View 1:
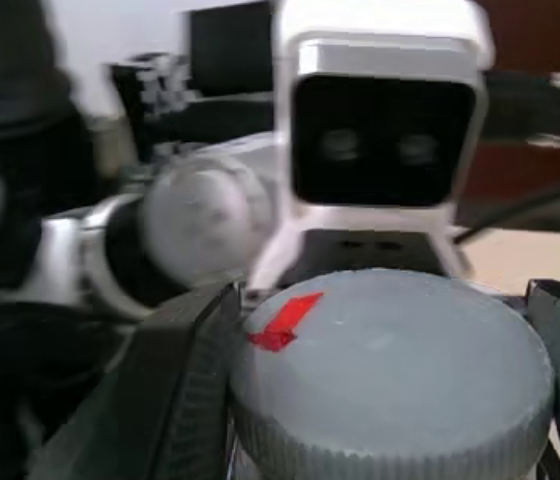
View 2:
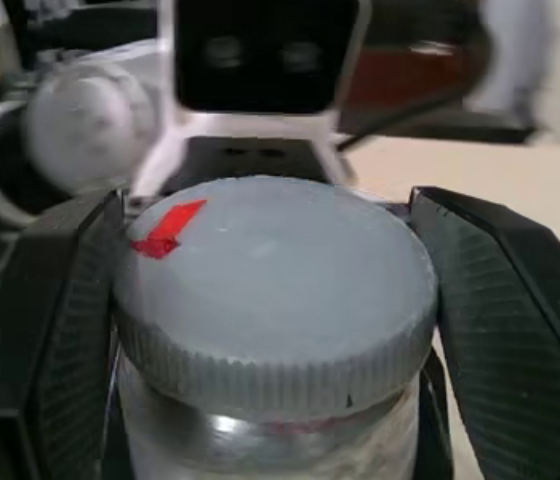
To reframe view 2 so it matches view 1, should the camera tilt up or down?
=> up
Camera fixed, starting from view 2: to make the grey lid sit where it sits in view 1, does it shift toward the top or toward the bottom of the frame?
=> toward the bottom
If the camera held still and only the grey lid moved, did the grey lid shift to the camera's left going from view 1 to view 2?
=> yes
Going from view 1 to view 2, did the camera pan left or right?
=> right
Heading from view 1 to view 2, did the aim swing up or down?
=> down
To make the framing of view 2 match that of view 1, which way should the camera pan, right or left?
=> left
